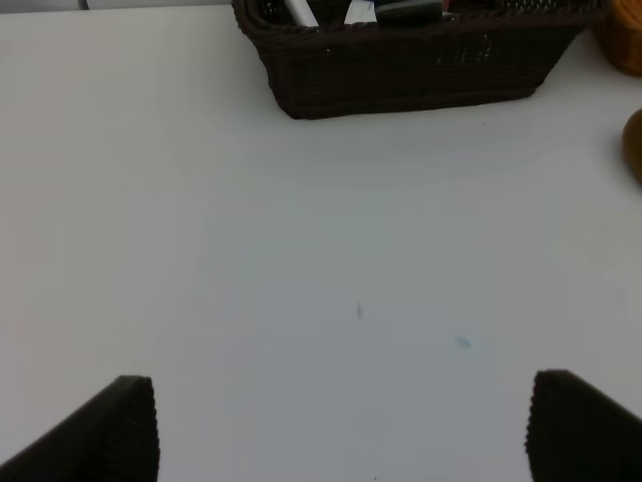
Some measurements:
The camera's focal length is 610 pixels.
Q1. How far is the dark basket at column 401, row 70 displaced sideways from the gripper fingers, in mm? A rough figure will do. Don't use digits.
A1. right by fifty millimetres

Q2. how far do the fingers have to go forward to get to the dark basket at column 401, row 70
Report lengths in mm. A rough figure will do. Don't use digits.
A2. three hundred twenty-six millimetres

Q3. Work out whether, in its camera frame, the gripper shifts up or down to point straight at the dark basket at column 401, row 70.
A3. up

